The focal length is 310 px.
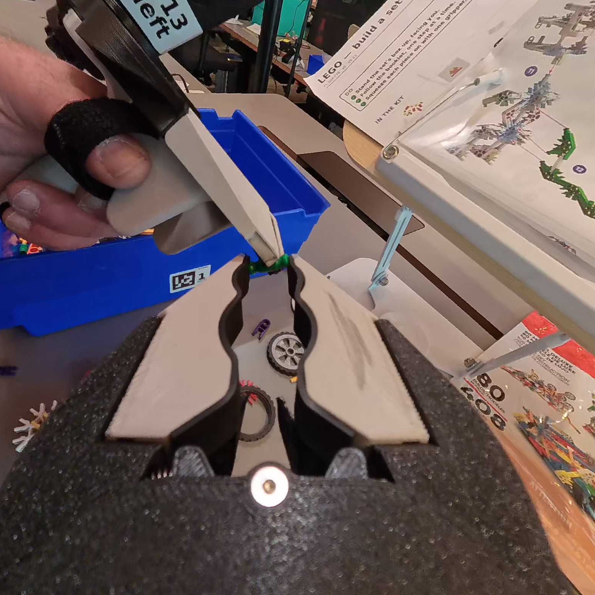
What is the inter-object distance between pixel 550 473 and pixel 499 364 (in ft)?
0.36

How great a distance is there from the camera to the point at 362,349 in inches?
3.41

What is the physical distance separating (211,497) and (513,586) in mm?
44

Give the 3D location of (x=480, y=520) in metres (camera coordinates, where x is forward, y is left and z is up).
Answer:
(0.055, -0.030, -0.037)

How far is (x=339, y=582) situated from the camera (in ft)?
0.14

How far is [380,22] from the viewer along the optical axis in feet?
0.93

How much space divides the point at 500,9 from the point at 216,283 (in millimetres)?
319

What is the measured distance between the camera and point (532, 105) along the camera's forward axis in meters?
0.22

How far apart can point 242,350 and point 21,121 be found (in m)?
0.23

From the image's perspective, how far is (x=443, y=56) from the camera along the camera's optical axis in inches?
10.07

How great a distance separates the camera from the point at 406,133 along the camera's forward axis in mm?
242

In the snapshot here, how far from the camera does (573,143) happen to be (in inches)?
8.31

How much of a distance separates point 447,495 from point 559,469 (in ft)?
1.15

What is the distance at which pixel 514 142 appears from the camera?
22.1 centimetres

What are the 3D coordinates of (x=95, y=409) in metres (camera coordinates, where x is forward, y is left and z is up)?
(0.064, 0.045, -0.025)

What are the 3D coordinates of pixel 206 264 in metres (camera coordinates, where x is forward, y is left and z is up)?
(0.284, 0.089, 0.032)

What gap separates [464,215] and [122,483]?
0.743ft

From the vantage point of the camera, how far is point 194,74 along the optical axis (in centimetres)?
224.6
